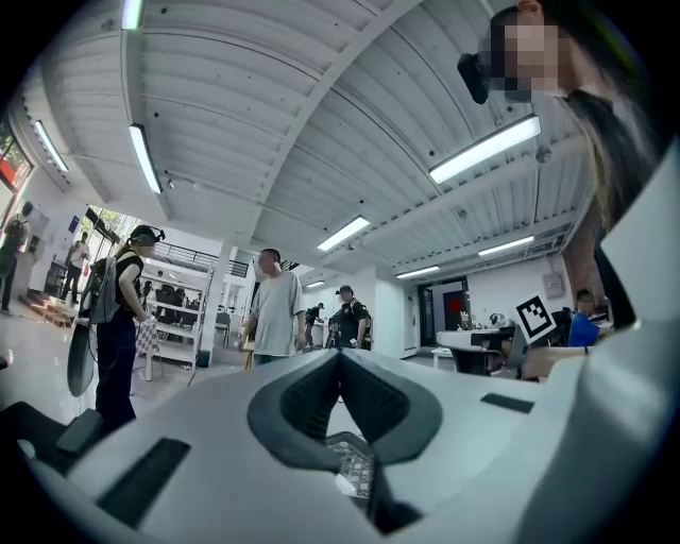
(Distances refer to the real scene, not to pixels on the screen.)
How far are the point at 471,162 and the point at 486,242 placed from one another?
2.86 meters

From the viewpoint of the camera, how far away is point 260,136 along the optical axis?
1.34 m

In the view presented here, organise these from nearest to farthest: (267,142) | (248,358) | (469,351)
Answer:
(469,351) → (267,142) → (248,358)

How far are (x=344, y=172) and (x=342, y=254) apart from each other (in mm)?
2096

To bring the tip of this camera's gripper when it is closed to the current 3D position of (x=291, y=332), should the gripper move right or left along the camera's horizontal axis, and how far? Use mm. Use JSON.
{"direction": "left", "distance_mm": 407}

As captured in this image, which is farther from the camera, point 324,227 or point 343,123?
point 324,227

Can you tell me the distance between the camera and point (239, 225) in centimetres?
294.2

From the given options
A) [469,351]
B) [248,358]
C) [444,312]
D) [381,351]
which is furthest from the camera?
[444,312]

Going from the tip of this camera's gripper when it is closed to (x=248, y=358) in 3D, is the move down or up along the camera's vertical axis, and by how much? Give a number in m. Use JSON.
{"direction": "down", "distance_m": 1.109}

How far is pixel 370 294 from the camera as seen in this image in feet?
14.11

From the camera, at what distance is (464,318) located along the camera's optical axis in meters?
2.90

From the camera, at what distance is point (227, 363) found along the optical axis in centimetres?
260.3

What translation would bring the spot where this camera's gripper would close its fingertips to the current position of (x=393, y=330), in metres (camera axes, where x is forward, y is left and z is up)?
(4.204, -1.578, -1.673)

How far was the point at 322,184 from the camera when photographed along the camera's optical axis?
6.639 feet

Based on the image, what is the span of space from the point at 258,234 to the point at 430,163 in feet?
11.17

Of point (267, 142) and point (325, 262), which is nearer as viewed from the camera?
point (267, 142)

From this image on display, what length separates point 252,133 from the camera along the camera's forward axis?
1287 millimetres

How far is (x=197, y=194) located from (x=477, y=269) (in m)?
6.88

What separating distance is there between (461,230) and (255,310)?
3.73m

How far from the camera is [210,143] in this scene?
1.29 m

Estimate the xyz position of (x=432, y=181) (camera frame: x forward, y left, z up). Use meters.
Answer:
(1.771, -1.243, 1.186)

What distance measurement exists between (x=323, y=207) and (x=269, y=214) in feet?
3.33

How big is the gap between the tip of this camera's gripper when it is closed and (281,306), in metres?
1.33

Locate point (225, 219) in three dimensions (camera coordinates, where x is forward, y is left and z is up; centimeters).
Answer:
(271.7, 222.8, 102.5)

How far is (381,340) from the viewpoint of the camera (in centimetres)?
397.7

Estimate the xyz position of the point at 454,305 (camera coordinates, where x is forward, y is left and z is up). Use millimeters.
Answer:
(4591, -3840, -1145)

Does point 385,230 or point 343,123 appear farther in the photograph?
point 385,230
